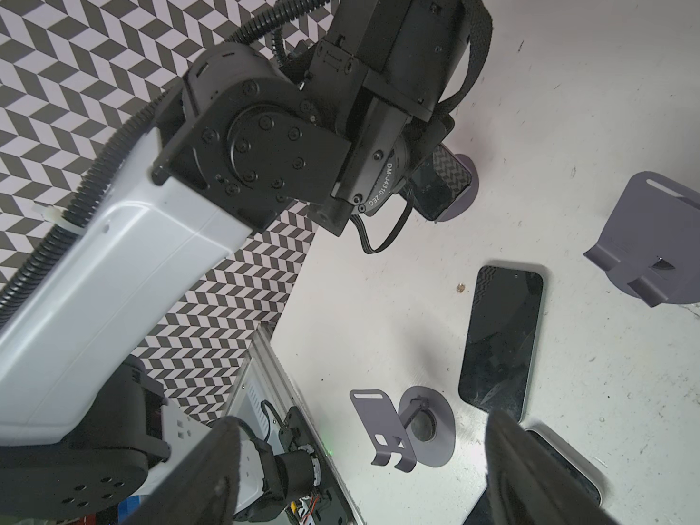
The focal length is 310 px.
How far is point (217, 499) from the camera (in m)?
0.08
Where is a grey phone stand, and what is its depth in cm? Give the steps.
Location: (431, 440)
Endpoints: (367, 431), (455, 426)
Apparent size = sqrt((455 - 367)**2 + (431 - 426)**2) = 88 px
Physical size ~ 10.4 cm
Distance from the camera = focal length * physical size / apparent size = 310 * 10.4 / 88 = 36.6 cm
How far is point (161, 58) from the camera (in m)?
0.44
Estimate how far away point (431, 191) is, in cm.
36.9
